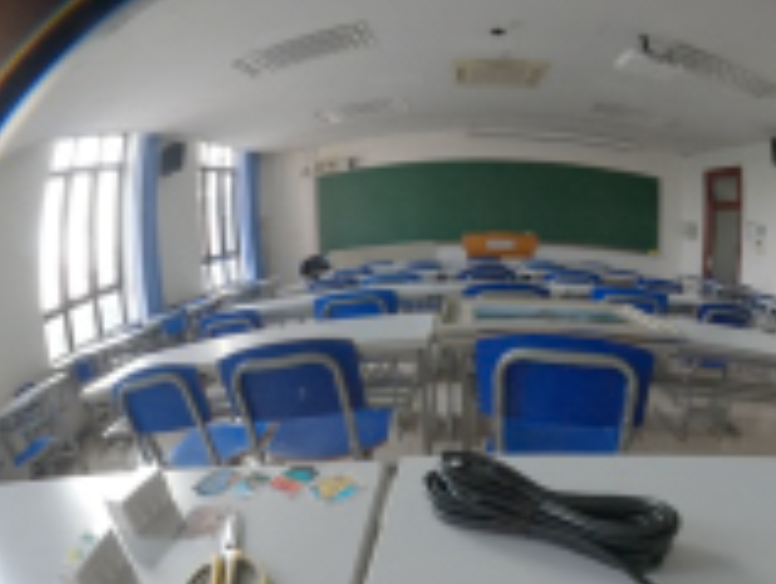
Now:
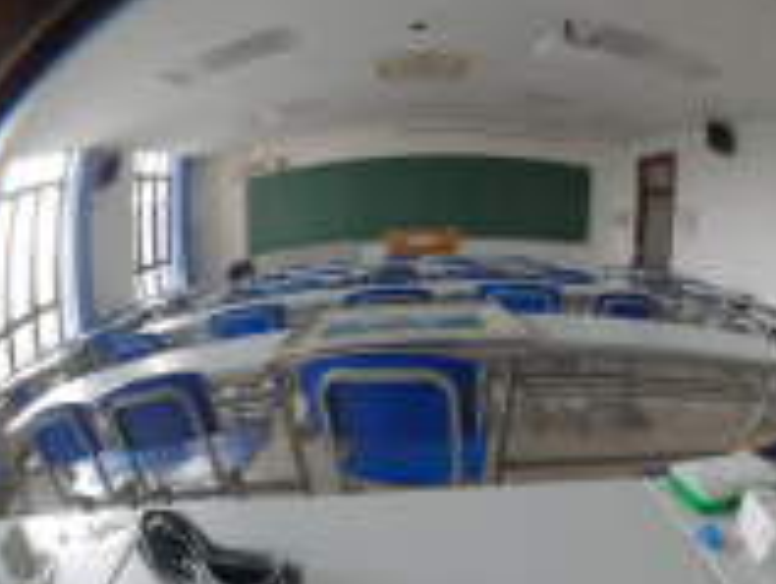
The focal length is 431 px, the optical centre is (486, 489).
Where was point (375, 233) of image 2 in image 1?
[452, 235]
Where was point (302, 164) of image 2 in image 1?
[372, 164]
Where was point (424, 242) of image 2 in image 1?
[503, 246]
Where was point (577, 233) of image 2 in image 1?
[647, 242]
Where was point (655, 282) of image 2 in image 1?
[730, 294]
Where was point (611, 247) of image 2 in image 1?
[681, 258]
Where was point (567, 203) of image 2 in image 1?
[636, 213]
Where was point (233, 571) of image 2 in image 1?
[598, 509]
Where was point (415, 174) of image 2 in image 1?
[488, 178]
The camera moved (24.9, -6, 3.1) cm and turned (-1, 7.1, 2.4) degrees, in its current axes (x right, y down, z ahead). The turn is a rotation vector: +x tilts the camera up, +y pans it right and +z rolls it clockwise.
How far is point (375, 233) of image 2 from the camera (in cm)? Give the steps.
Match in image 1: (452, 235)
Lens distortion: too large to triangulate
Depth by eye ≈ 543.0 cm
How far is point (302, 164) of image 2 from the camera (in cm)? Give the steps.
Match in image 1: (372, 164)
Lens distortion: too large to triangulate
Depth by eye ≈ 451.0 cm
